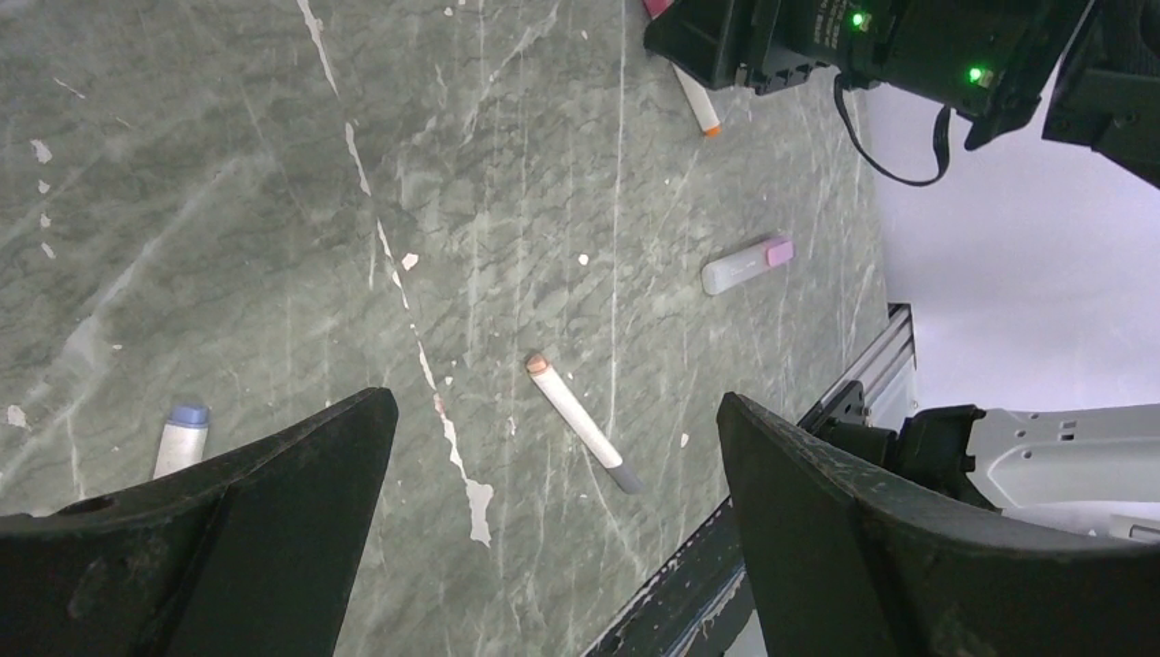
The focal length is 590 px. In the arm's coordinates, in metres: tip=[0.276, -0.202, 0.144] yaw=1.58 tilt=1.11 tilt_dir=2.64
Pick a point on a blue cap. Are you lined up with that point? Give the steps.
Blue cap: pixel (186, 416)
Where the gripper would land if lowered straight down: (334, 373)
Offset right in the image ≈ -0.055 m
Offset up in the image ≈ -0.012 m
Image right, in the arm's axes = (cos(yaw), sin(yaw)) = (cos(1.58), sin(1.58)) = (-0.009, 1.000)
Image up, in the arm's axes = (-sin(yaw), cos(yaw)) = (-1.000, -0.009)
Move = offset right × image right + offset up × image up = -0.055 × (-0.009, 1.000) + (-0.012) × (-1.000, -0.009) = (0.012, -0.055) m
Goal = tip + move = (0.276, -0.202) + (0.012, -0.055) = (0.288, -0.257) m
Length of the move = √(0.012² + (-0.055)²) = 0.056 m
Lined up (within 0.02 m)? 0.056 ≥ 0.02, so no
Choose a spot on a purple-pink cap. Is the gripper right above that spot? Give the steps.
Purple-pink cap: pixel (779, 252)
Where the gripper would land if lowered straight down: (334, 373)
Offset right in the image ≈ 0.349 m
Offset up in the image ≈ 0.086 m
Image right, in the arm's axes = (cos(yaw), sin(yaw)) = (cos(1.58), sin(1.58)) = (-0.009, 1.000)
Image up, in the arm's axes = (-sin(yaw), cos(yaw)) = (-1.000, -0.009)
Move = offset right × image right + offset up × image up = 0.349 × (-0.009, 1.000) + 0.086 × (-1.000, -0.009) = (-0.089, 0.348) m
Goal = tip + move = (0.276, -0.202) + (-0.089, 0.348) = (0.187, 0.146) m
Length of the move = √((-0.089)² + 0.348²) = 0.359 m
Lined up (within 0.02 m)? 0.359 ≥ 0.02, so no
